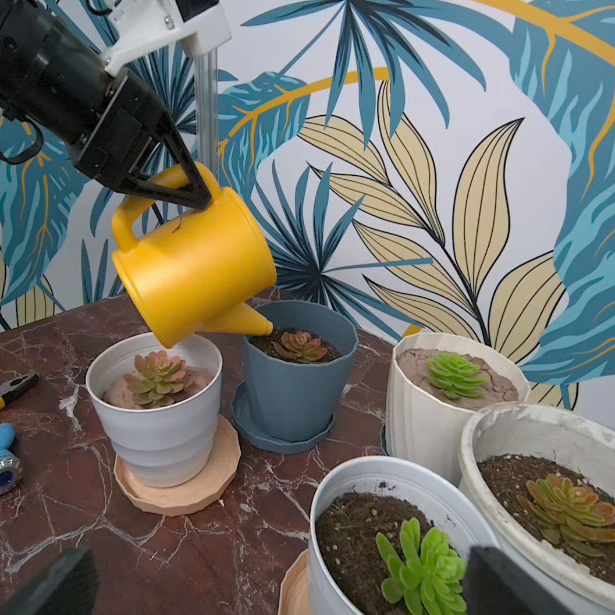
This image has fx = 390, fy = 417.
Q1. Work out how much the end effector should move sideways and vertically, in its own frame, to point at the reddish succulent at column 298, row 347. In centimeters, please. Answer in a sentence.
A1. Go 1.9 centimeters to the right and 12.0 centimeters down.

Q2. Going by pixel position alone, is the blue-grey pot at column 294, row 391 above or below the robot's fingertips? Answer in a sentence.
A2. The blue-grey pot at column 294, row 391 appears above the robot's fingertips in the camera image.

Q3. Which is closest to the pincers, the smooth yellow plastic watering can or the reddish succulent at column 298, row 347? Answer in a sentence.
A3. The smooth yellow plastic watering can is nearest.

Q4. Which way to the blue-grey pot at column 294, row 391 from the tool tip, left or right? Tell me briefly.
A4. Hmm, right.

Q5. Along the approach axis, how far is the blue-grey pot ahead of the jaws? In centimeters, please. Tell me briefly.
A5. Something like 29.0 centimeters.

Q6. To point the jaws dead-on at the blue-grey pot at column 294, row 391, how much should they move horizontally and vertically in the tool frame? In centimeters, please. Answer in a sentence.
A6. To line the gripper up with the blue-grey pot at column 294, row 391 in its own frame, it should move 1.4 centimeters to the right and 14.0 centimeters down.

